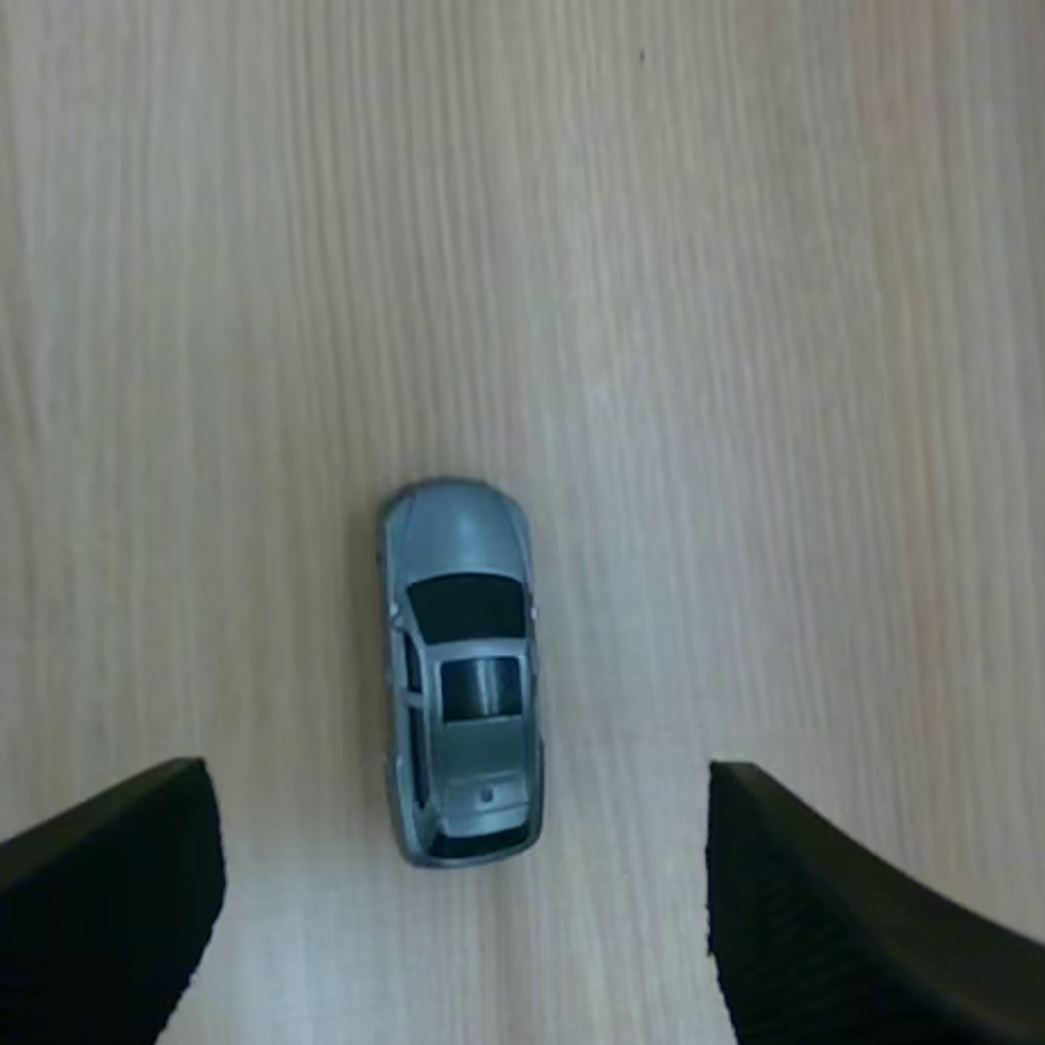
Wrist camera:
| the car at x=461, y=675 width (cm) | 2.5 |
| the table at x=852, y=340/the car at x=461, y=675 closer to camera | car |
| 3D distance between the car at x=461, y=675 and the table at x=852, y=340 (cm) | 11.9 |
